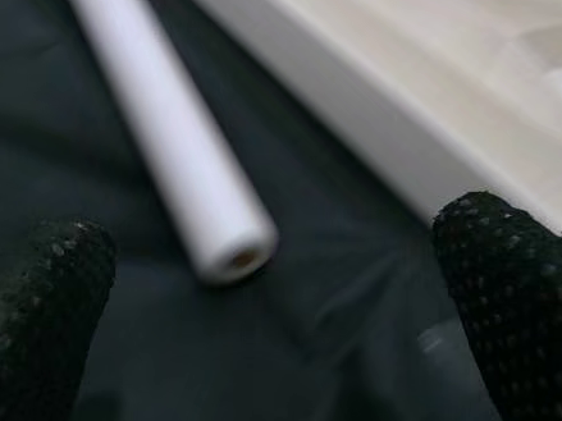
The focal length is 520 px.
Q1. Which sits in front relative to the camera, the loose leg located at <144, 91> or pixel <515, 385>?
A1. Pixel <515, 385> is closer to the camera.

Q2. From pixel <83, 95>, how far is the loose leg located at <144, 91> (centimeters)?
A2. Close to 3.8 cm.

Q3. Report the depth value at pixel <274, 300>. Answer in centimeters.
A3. I'd estimate 17.6 cm.

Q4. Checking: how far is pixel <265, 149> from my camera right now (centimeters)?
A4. 21.7 cm, roughly.

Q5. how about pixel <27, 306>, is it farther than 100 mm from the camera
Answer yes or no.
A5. no

